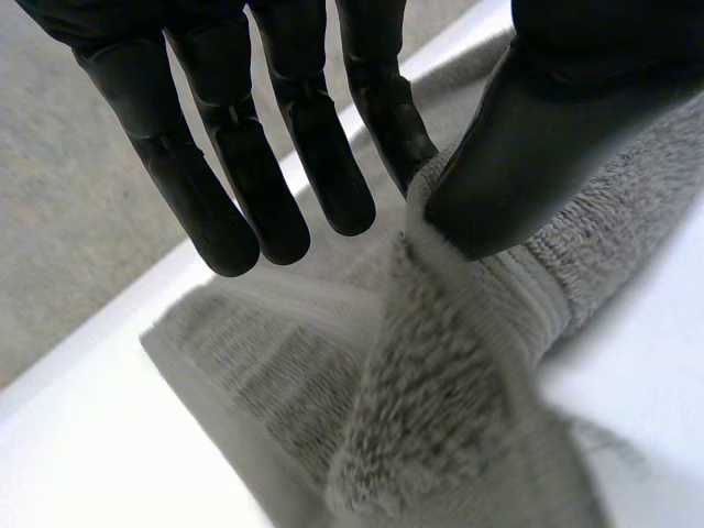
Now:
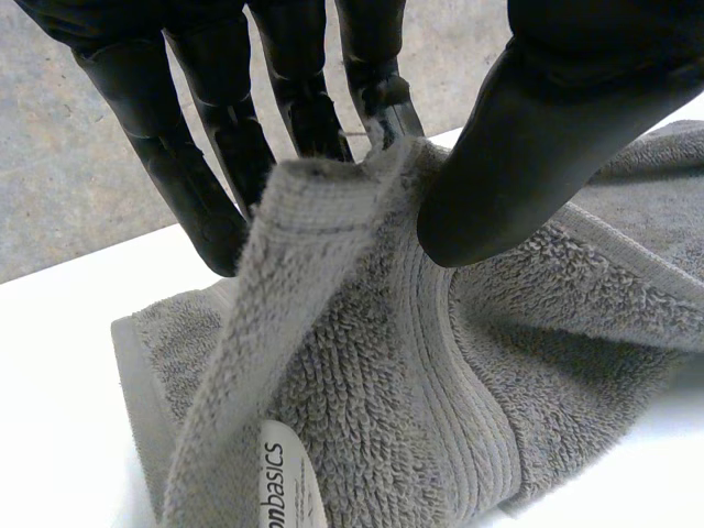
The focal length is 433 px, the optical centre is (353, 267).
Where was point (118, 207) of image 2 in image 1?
[117, 253]
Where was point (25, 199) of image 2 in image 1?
[38, 274]
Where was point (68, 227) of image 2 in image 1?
[83, 285]
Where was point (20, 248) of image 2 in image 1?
[50, 317]
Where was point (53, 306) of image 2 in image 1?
[94, 352]
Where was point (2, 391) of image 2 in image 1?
[78, 426]
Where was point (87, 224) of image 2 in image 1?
[98, 278]
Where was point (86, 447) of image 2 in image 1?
[156, 439]
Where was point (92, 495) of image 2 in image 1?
[172, 467]
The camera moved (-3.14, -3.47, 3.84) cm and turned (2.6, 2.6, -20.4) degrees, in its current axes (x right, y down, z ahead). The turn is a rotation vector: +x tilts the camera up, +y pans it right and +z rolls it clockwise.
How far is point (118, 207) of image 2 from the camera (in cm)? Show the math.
Match in image 1: (117, 253)
Lens distortion: small
With the camera's turn undone = (117, 253) rotated by (-2.6, -2.6, 20.4) degrees = (109, 186)
Shift in y = 186 - 207 = -21 px
Pixels from centre = 186 - 267 = -81 px
Depth = (focal length × move down - pixels from centre × move ahead) / shift = (433 × (-3.47) - (-81) × 3.84) / (-21) = (-1502.51 - (-311.04)) / (-21) = -1191.47 / (-21) = 56.7 cm
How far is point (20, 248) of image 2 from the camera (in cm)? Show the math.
Match in image 1: (50, 317)
Lens distortion: small
With the camera's turn undone = (50, 317) rotated by (-2.6, -2.6, 20.4) degrees = (18, 222)
Shift in y = 222 - 248 = -26 px
Pixels from centre = 222 - 267 = -45 px
Depth = (focal length × move down - pixels from centre × move ahead) / shift = (433 × (-3.47) - (-45) × 3.84) / (-26) = (-1502.51 - (-172.8)) / (-26) = -1329.71 / (-26) = 51.1 cm
